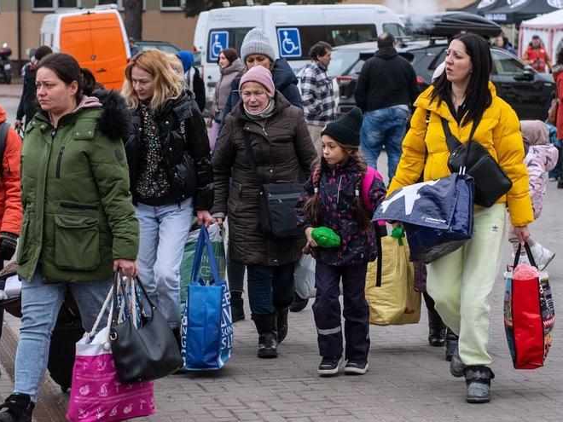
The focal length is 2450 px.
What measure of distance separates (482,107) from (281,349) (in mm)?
3078

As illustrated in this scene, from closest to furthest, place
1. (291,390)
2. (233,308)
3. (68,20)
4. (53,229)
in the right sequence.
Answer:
(53,229), (291,390), (233,308), (68,20)

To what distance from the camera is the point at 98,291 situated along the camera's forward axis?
36.1 feet

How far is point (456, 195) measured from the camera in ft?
38.3

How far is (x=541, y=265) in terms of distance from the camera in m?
18.4

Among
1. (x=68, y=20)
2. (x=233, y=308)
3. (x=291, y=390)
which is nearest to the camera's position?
(x=291, y=390)

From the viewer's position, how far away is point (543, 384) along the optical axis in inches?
508

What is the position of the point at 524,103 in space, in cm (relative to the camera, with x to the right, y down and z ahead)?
(427, -189, 4315)

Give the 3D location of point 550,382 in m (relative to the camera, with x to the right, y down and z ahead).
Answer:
(1.43, 0.91, 13.02)

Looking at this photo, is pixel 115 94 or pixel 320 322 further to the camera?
pixel 320 322

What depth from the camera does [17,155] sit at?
41.3 ft

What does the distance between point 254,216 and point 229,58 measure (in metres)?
10.3

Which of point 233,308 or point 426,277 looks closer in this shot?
point 426,277

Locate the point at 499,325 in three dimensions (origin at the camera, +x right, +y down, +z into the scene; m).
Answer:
(1.43, 0.75, 16.04)

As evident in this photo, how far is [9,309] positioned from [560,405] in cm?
275

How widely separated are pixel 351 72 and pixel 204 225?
2737 cm

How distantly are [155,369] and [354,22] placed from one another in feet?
141

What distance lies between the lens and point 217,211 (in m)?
14.1

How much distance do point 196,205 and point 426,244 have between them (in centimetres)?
197

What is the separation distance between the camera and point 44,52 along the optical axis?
87.7 ft

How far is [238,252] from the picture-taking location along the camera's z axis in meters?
14.1

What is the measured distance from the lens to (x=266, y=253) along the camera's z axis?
45.8ft

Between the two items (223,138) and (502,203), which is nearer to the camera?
(502,203)
